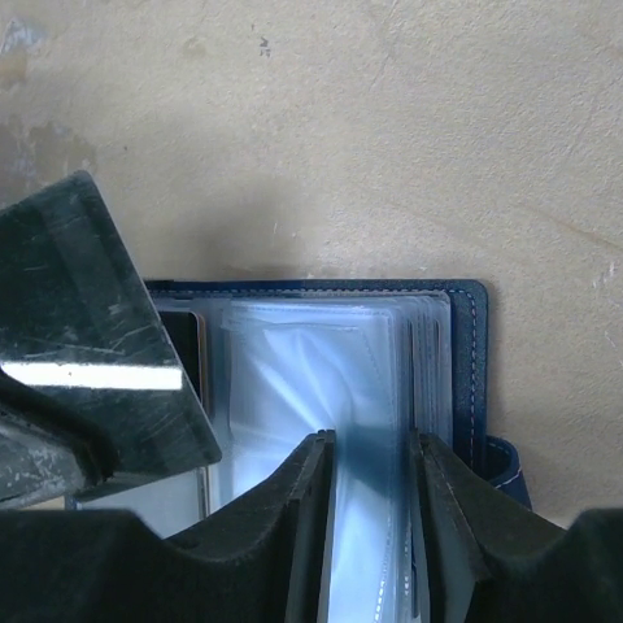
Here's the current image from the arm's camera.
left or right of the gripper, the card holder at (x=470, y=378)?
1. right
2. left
1
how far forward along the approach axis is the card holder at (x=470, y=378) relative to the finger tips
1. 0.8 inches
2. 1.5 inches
1
